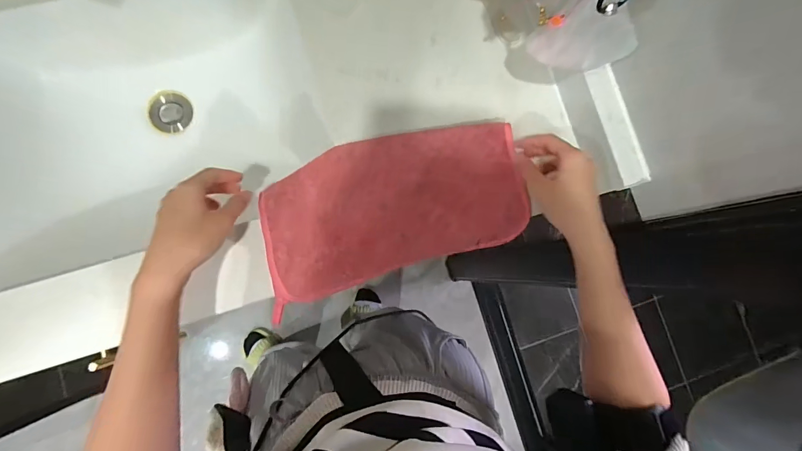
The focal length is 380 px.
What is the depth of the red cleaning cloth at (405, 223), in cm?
41.5
